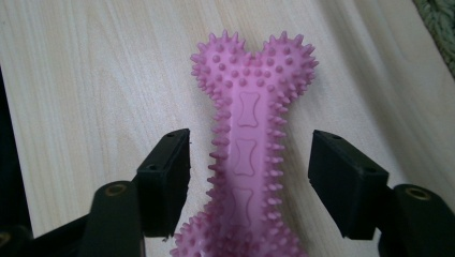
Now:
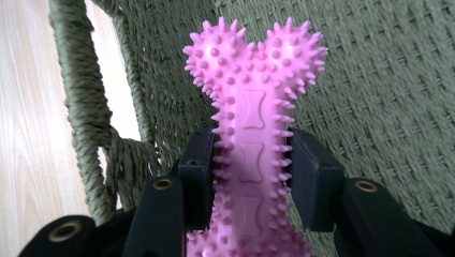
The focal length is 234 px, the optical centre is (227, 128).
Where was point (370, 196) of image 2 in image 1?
on the gripper
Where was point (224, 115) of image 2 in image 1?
moved
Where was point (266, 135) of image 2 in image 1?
moved
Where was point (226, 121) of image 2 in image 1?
moved
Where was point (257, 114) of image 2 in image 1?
moved
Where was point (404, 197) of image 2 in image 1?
out of view
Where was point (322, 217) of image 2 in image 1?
on the gripper
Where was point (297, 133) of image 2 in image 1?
on the gripper
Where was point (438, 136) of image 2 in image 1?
out of view
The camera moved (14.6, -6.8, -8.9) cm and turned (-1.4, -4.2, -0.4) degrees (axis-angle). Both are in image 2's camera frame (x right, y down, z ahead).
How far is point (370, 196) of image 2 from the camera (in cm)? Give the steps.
In image 1: it moves with the camera, so can't triangulate
Estimated depth ≈ 5.9 cm
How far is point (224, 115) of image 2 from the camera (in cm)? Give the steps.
In image 1: it moved, so can't triangulate
Estimated depth ≈ 7.6 cm
